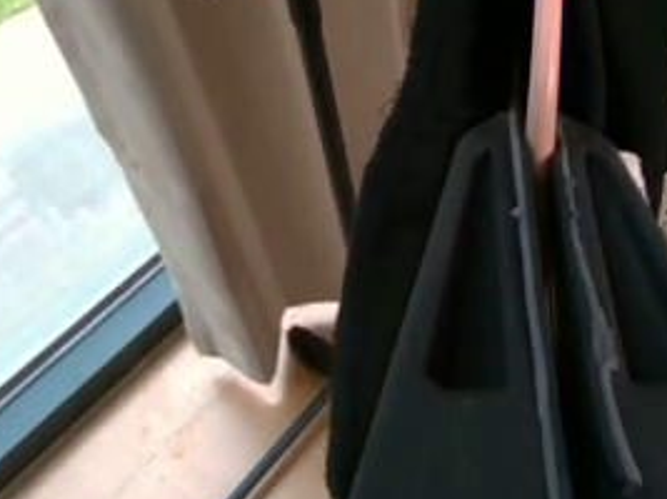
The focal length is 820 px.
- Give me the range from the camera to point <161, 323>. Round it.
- 139 centimetres.
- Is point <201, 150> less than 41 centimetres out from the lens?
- No.
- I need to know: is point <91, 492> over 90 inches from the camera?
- No.
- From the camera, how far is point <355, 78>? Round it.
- 110 centimetres.
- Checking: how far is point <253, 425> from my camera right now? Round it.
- 128 centimetres.
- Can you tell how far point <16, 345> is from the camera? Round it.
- 138 centimetres.
